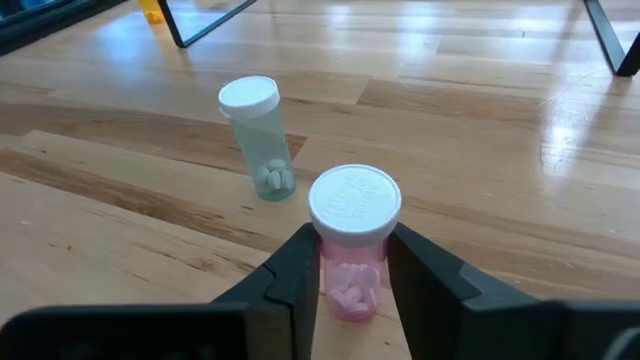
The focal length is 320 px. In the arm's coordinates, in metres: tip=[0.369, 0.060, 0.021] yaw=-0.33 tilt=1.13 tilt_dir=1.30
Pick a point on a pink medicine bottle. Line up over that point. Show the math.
Pink medicine bottle: at (354, 193)
Where the gripper would land: (357, 234)
Gap right in the picture ~ 0.000 m
Gap up in the picture ~ -0.001 m
Picture right, in the arm's axes = (cos(yaw), sin(yaw)) = (cos(-0.33), sin(-0.33)) = (0.946, -0.324)
Picture up, in the arm's axes = (-sin(yaw), cos(yaw)) = (0.324, 0.946)
Move = gap right * picture right + gap up * picture up = 0.000 * (0.946, -0.324) + (-0.001) * (0.324, 0.946) = (0.000, -0.001) m
New position = tip + move = (0.369, 0.060) + (0.000, -0.001) = (0.369, 0.059) m
Distance to move = sqrt(0.000**2 + (-0.001)**2) = 0.001 m
Lined up before moving (within 0.02 m)? 0.001 < 0.02, so yes
